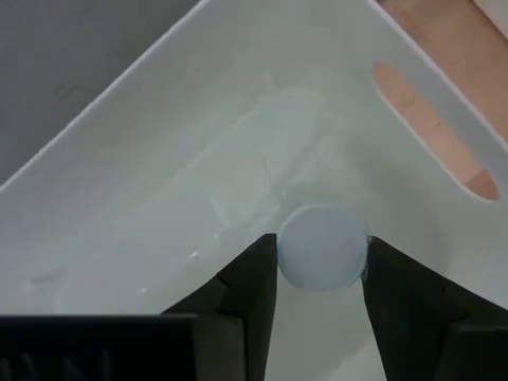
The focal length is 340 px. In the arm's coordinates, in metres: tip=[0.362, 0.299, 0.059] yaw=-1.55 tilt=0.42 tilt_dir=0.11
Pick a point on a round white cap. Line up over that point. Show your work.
Round white cap: pixel (320, 246)
Where the gripper would land: (322, 253)
Gap right in the image ~ -0.001 m
Gap up in the image ~ 0.004 m
Image right, in the arm's axes = (cos(yaw), sin(yaw)) = (cos(-1.55), sin(-1.55)) = (0.021, -1.000)
Image up, in the arm's axes = (-sin(yaw), cos(yaw)) = (1.000, 0.021)
Move = gap right * image right + gap up * image up = -0.001 * (0.021, -1.000) + 0.004 * (1.000, 0.021) = (0.004, 0.001) m
New position = tip + move = (0.362, 0.299) + (0.004, 0.001) = (0.366, 0.300) m
Distance to move = sqrt(0.004**2 + 0.001**2) = 0.004 m
Lined up before the move (within 0.02 m)? 0.004 < 0.02, so yes
